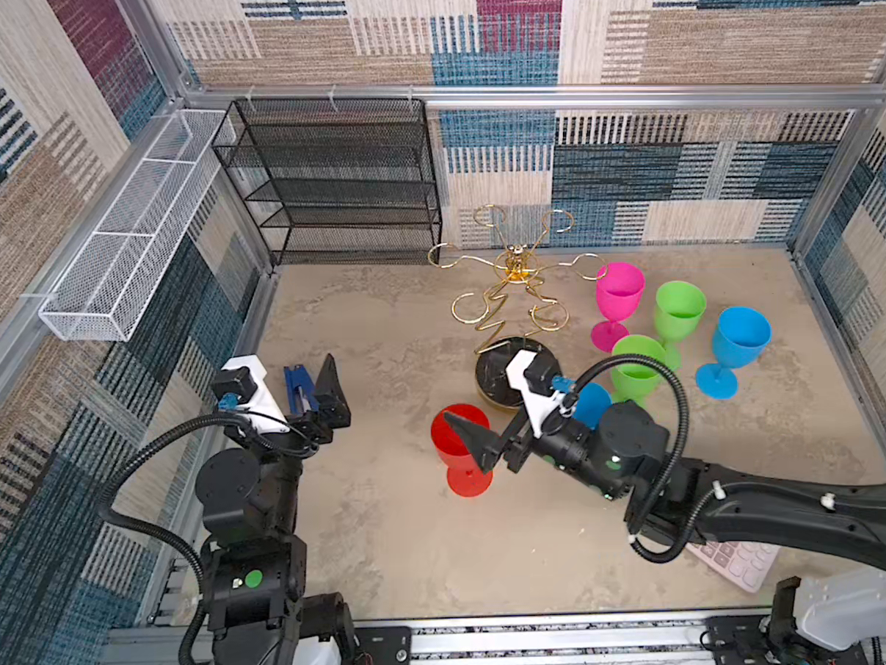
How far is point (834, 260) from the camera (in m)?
1.150
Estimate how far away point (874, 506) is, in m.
0.459
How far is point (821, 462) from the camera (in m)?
0.926
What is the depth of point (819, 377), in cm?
102.5
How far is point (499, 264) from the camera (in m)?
0.808
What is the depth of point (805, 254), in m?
1.252
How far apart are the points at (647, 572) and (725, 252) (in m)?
0.719
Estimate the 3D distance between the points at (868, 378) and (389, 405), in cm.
89.2
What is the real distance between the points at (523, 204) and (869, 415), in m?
0.775
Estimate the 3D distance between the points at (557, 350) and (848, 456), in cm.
51.9
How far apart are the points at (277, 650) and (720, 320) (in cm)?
73.4
